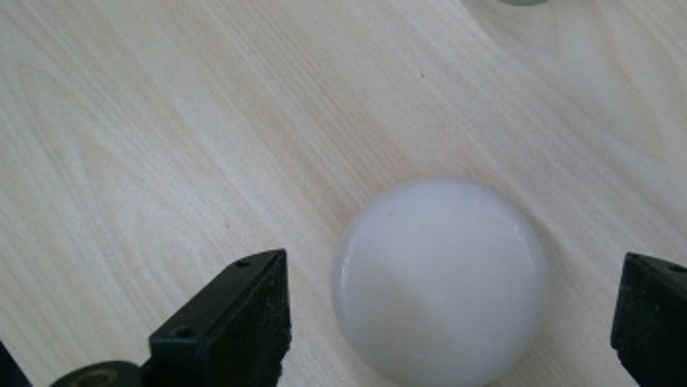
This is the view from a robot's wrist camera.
object width the white ball = 63 mm
